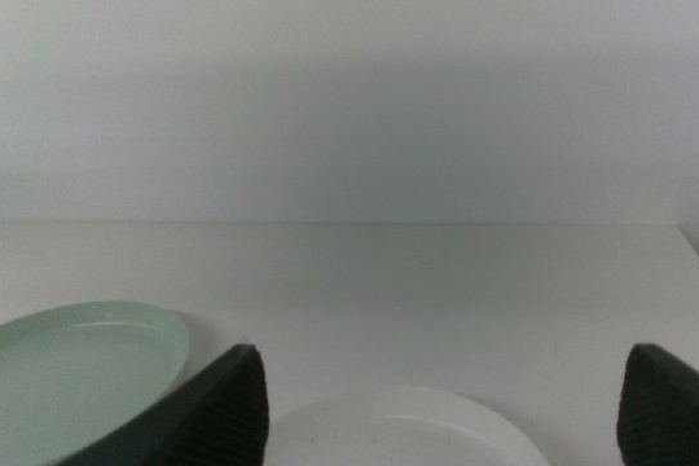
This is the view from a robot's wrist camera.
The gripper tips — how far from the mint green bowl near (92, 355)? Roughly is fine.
41 cm
